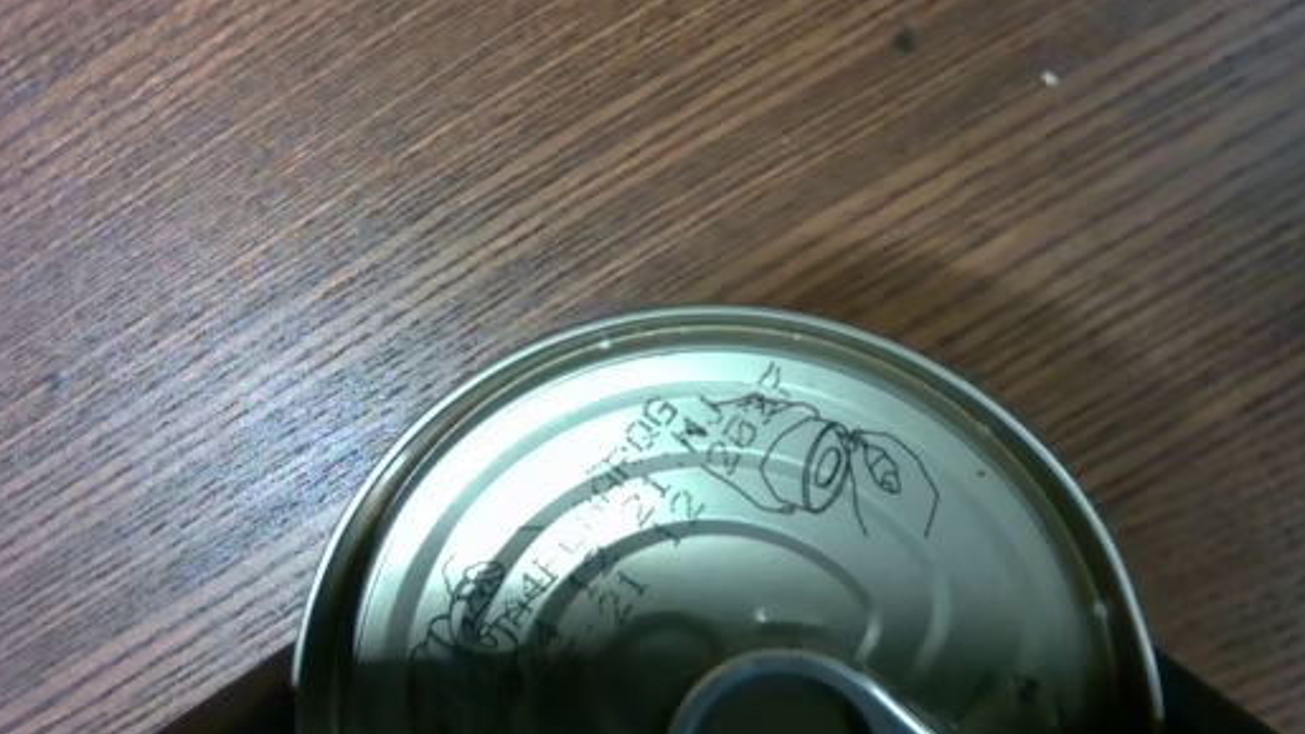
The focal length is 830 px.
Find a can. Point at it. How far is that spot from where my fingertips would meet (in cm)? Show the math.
Where the fingertips would meet: at (715, 643), depth ≈ 9.5 cm
Can: at (712, 486), depth ≈ 7.3 cm
Forward = object depth - fingertip depth = 7.3 - 9.5 = -2.2 cm
Right of the fingertips ≈ 0.0 cm
Down from the fingertips ≈ -2.2 cm
Total distance = √(forward² + right² + down²) = √((-2.2)² + 0.0² + (-2.2)²) = 3.1 cm
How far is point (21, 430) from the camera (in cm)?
11.0
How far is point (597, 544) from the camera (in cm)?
7.3
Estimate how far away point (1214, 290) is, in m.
0.10
